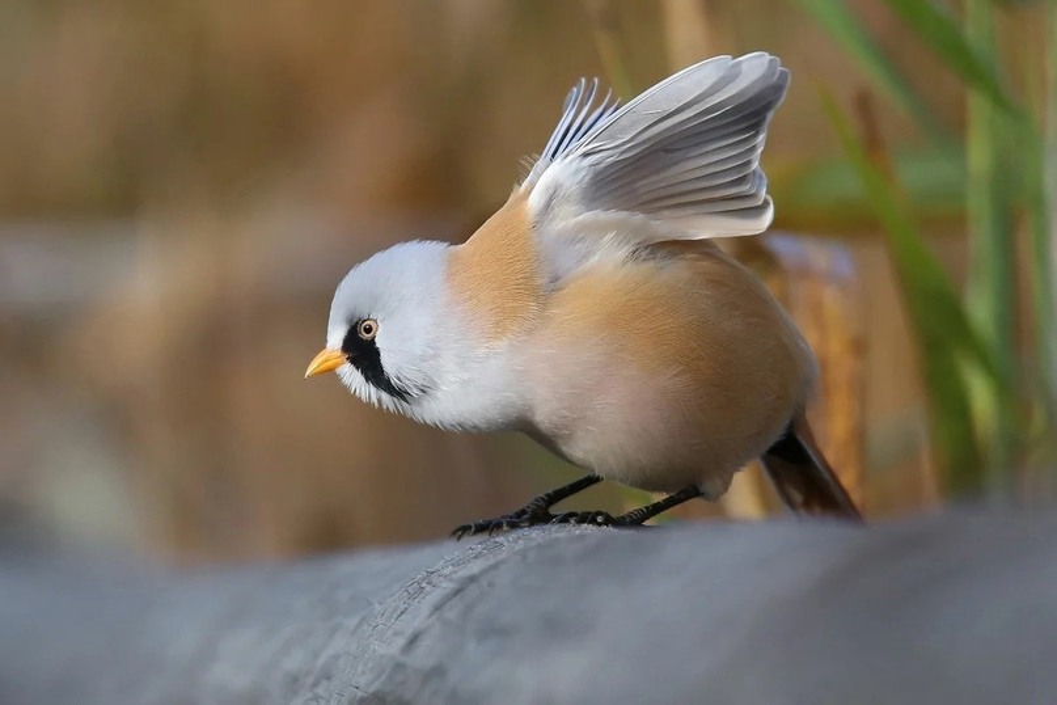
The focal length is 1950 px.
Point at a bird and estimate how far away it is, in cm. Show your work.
Location: (608, 307)
Endpoints: (305, 374), (773, 216)
Apparent size = sqrt((773 - 305)**2 + (374 - 216)**2) = 494 px
Real size ~ 8.2 cm
Distance from the camera = focal length * real size / apparent size = 1950 * 8.2 / 494 = 32.4 cm
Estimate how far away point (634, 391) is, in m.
0.32
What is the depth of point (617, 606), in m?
0.23
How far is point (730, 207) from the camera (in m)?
0.32
